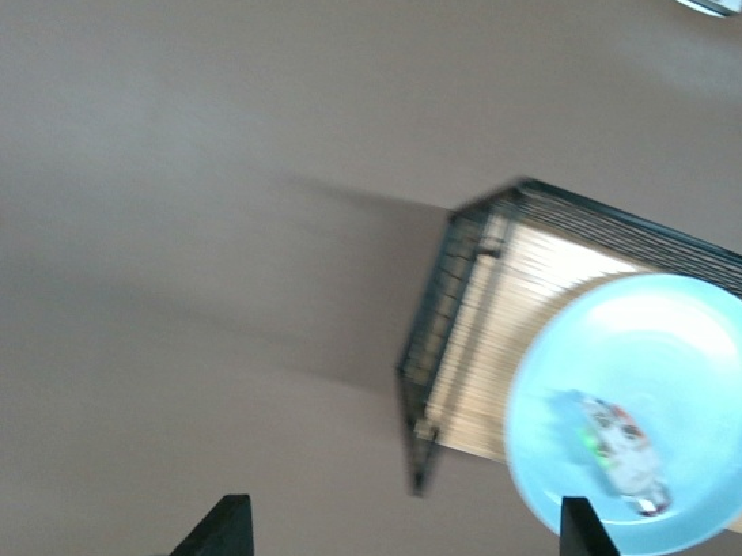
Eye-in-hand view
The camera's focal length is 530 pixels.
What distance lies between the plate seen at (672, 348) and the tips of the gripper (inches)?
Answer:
Around 9 in.
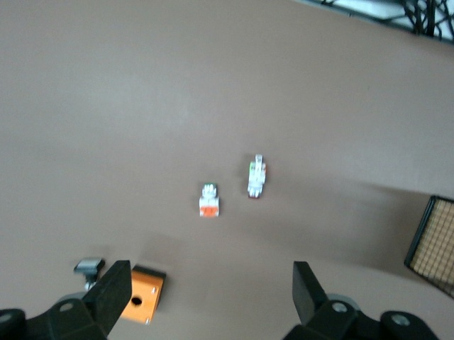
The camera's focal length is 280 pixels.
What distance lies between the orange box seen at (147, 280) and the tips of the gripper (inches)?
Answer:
Around 17 in.
